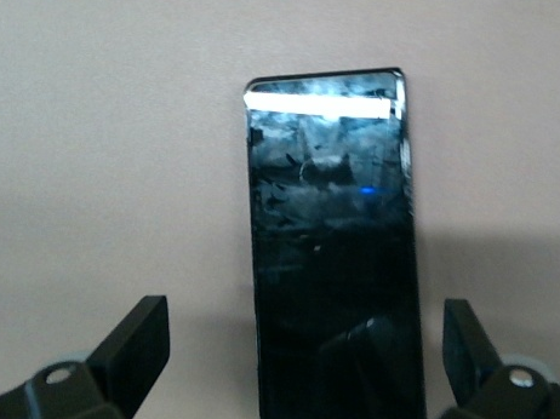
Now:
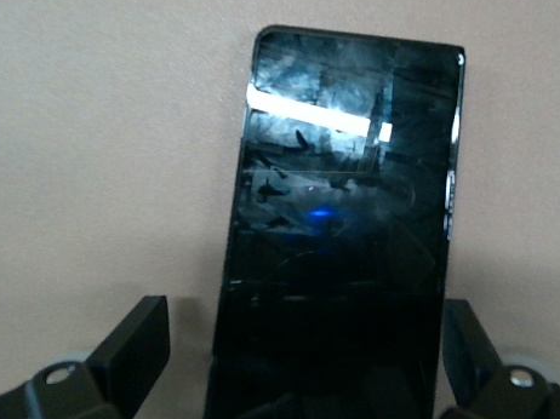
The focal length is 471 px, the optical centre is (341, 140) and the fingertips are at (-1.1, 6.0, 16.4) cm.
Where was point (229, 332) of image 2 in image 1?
[264, 305]
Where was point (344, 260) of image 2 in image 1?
[338, 244]
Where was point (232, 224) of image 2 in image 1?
[252, 229]
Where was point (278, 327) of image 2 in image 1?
[298, 295]
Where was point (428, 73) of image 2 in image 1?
[375, 92]
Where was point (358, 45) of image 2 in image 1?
[319, 82]
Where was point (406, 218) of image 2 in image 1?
[377, 205]
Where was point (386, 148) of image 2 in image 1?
[353, 155]
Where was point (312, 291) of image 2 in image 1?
[318, 269]
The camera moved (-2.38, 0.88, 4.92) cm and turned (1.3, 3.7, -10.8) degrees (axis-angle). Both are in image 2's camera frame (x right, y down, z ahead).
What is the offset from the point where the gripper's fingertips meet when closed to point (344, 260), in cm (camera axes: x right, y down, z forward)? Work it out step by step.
Same point in image 1: (338, 244)
Lens distortion: small
With the camera's turn undone = (338, 244) rotated by (-1.3, -3.7, 10.8) degrees = (287, 250)
Disparity in x = 287 - 344 = -57 px
Pixels from centre = 287 - 341 = -54 px
Depth = (focal length * move right - pixels from centre * move ahead) / disparity = (471 * (-2.38) - (-54) * 4.92) / (-57) = (-1120.98 - (-265.68)) / (-57) = -855.3 / (-57) = 15.0 cm
Right of the camera = (x - centre x) * depth / focal length = (344 - 341) * 15.0 / 471 = 0.1 cm
Down from the camera = (y - centre y) * depth / focal length = (260 - 140) * 15.0 / 471 = 3.8 cm
Offset = (right, down, depth) - fingertips = (0.1, 3.8, 15.0) - (-1.1, 6.0, 16.4) = (1.2, -2.2, -1.4) cm
Would the fingertips close on that exact spot? no
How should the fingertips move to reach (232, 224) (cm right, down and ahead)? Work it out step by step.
Same point in image 1: (252, 229)
Lens distortion: small
With the camera's turn undone = (252, 229) rotated by (-1.3, -3.7, 10.8) degrees = (203, 220)
Disparity in x = 203 - 232 = -29 px
Pixels from centre = 203 - 341 = -138 px
Depth = (focal length * move right - pixels from centre * move ahead) / disparity = (471 * (-2.38) - (-138) * 4.92) / (-29) = (-1120.98 - (-678.96)) / (-29) = -442.02 / (-29) = 15.2 cm
Right of the camera = (x - centre x) * depth / focal length = (232 - 341) * 15.2 / 471 = -3.5 cm
Down from the camera = (y - centre y) * depth / focal length = (224 - 140) * 15.2 / 471 = 2.7 cm
Offset = (right, down, depth) - fingertips = (-3.5, 2.7, 15.2) - (-1.1, 6.0, 16.4) = (-2.4, -3.3, -1.2) cm
Would the fingertips close on that exact spot? no
